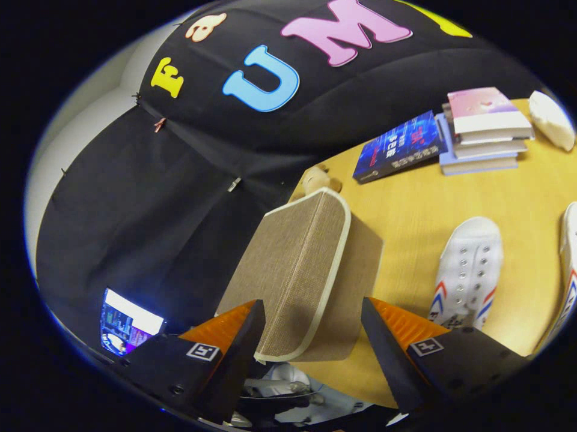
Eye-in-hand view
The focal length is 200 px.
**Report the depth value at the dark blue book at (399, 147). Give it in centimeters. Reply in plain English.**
The dark blue book at (399, 147) appears at a camera distance of 39.2 centimeters.

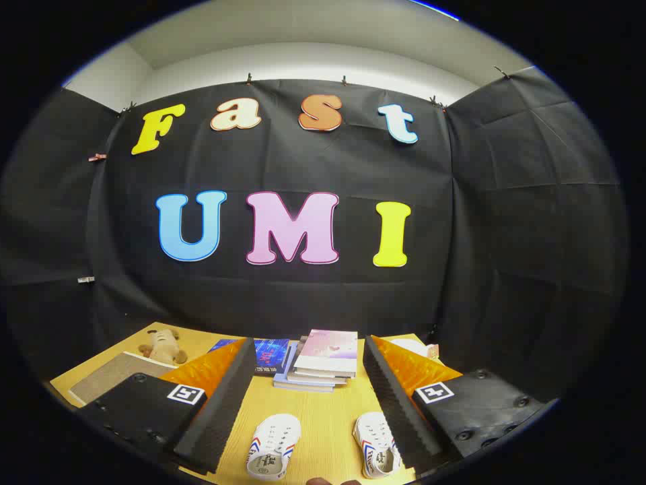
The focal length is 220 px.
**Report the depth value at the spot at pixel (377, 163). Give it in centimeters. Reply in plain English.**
The spot at pixel (377, 163) appears at a camera distance of 89.7 centimeters.

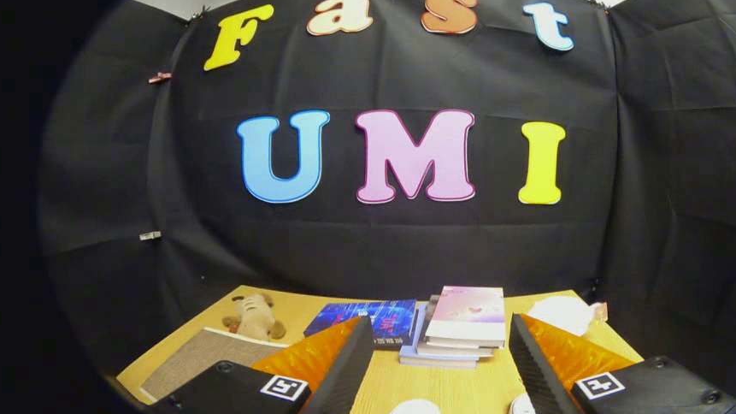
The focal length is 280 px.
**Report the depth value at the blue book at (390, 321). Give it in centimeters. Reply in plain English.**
The blue book at (390, 321) appears at a camera distance of 59.3 centimeters.

